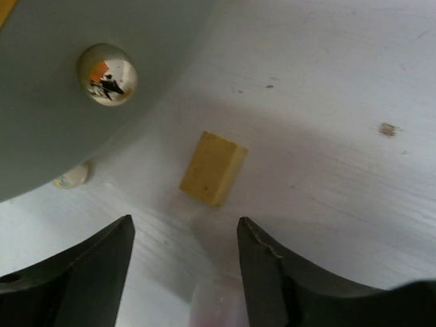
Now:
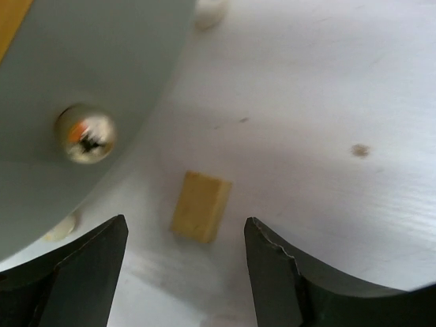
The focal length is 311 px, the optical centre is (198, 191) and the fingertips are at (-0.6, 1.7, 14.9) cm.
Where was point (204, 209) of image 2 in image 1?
[216, 171]
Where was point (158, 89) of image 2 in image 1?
[185, 42]
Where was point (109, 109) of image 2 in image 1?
[132, 55]
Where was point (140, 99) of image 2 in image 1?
[165, 51]
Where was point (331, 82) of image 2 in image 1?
[367, 54]
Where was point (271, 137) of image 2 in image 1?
[295, 107]
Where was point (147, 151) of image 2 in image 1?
[166, 108]
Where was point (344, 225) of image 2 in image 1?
[357, 205]
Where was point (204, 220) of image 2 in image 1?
[215, 183]
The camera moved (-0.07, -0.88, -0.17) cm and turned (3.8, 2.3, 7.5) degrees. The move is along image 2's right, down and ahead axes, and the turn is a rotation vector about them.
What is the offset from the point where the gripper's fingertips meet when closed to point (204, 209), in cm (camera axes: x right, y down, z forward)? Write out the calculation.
Same point in image 1: (216, 171)
Lens distortion: small
With the camera's turn undone = (216, 171) rotated by (-3.8, -2.3, -7.5) degrees = (202, 190)
Parallax in y = 190 - 209 = -19 px
Pixels from centre = 190 - 191 = -1 px
Depth = (focal length · move down - pixels from centre · move ahead) / parallax = (311 · (-0.88) - (-1) · (-0.17)) / (-19) = (-273.68 - 0.17) / (-19) = -273.85 / (-19) = 14.4 cm
Right of the camera = (x - centre x) · depth / focal length = (204 - 198) · 14.4 / 311 = 0.3 cm
Down from the camera = (y - centre y) · depth / focal length = (209 - 191) · 14.4 / 311 = 0.8 cm
From the fingertips = (right, down, depth) - fingertips = (0.3, 0.8, 14.4) - (-0.6, 1.7, 14.9) = (0.9, -0.9, -0.5) cm
Is that point where the fingertips would close? yes
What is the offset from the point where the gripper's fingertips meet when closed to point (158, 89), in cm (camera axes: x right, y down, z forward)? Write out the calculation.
Same point in image 1: (185, 42)
Lens distortion: small
With the camera's turn undone = (185, 42) rotated by (-3.8, -2.3, -7.5) degrees = (155, 70)
Parallax in y = 70 - 89 = -19 px
Pixels from centre = 70 - 191 = -121 px
Depth = (focal length · move down - pixels from centre · move ahead) / parallax = (311 · (-0.88) - (-121) · (-0.17)) / (-19) = (-273.68 - 20.57) / (-19) = -294.25 / (-19) = 15.5 cm
Right of the camera = (x - centre x) · depth / focal length = (158 - 198) · 15.5 / 311 = -2.0 cm
Down from the camera = (y - centre y) · depth / focal length = (89 - 191) · 15.5 / 311 = -5.1 cm
From the fingertips = (right, down, depth) - fingertips = (-2.0, -5.1, 15.5) - (-0.6, 1.7, 14.9) = (-1.4, -6.8, 0.6) cm
Is that point where the fingertips would close? no
